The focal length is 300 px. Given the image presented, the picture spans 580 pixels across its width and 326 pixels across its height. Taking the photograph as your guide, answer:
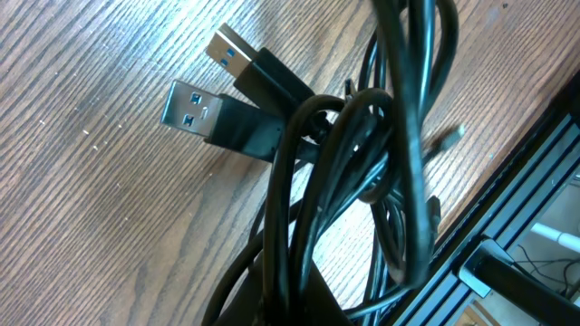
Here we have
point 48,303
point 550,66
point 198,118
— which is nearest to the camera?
point 198,118

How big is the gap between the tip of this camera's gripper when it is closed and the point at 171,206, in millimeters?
136

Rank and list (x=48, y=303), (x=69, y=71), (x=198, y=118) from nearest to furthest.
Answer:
(x=198, y=118) → (x=69, y=71) → (x=48, y=303)

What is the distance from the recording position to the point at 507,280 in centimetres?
23.9

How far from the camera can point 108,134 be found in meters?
0.183

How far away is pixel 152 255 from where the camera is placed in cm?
20.9

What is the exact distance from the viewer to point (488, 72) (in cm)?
24.4

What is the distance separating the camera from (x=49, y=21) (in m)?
0.162

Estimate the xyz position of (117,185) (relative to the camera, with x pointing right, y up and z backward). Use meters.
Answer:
(-0.114, -0.014, -0.192)

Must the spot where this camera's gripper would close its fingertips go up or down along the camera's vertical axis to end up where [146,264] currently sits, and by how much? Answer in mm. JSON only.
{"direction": "down", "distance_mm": 39}

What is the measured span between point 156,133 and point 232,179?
0.193 feet

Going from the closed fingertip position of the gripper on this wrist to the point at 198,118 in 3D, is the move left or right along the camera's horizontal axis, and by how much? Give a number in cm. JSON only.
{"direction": "left", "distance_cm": 2.3}

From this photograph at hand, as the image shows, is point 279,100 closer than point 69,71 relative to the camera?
Yes

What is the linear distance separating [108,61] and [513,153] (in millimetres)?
331

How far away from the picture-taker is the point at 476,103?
0.815 ft

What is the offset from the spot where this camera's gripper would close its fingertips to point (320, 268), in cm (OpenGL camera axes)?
(2.6, -5.5, -15.3)

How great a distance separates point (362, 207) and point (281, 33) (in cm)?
14.8

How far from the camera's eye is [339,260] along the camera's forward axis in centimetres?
25.1

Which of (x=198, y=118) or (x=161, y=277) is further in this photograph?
(x=161, y=277)

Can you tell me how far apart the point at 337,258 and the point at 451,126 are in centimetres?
14.8

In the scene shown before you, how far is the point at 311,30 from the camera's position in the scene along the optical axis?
0.200m

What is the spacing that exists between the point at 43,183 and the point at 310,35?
195mm

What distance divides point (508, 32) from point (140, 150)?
298mm

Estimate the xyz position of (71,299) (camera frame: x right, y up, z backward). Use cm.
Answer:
(-15.2, -9.4, -20.2)

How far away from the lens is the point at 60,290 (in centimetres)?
19.9

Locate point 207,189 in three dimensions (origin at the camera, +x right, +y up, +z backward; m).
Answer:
(-0.059, -0.019, -0.208)

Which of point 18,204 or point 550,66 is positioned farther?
point 550,66
